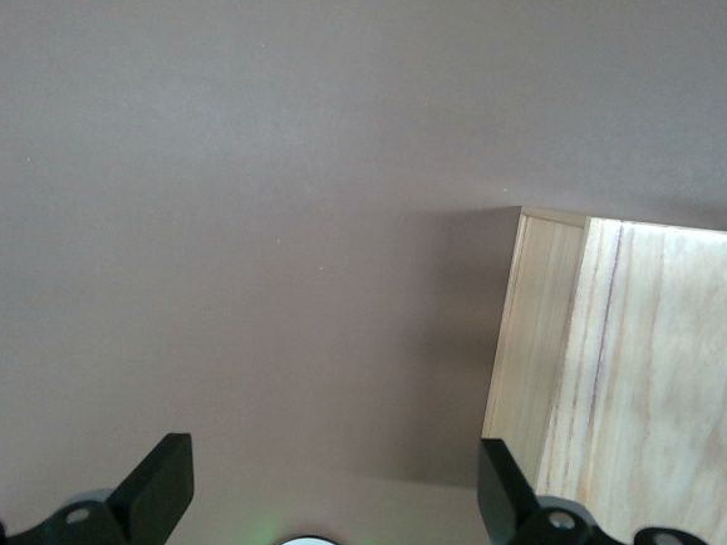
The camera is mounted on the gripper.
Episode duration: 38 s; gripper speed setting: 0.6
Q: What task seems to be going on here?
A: The gripper may be moving near the pale box-like object, but it isn't holding anything between its fingers, so the exact task isn't clear.
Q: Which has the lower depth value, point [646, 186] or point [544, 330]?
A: Point [544, 330].
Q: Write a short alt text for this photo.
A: A robot gripper's two black fingers in front of a plain grey-brown surface, with a pale box-like object at the right.
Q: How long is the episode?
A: 38 seconds
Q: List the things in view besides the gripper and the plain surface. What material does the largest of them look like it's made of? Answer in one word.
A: Wood
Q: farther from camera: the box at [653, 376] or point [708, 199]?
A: Point [708, 199].
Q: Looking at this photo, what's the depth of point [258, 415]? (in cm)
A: About 69.4cm.
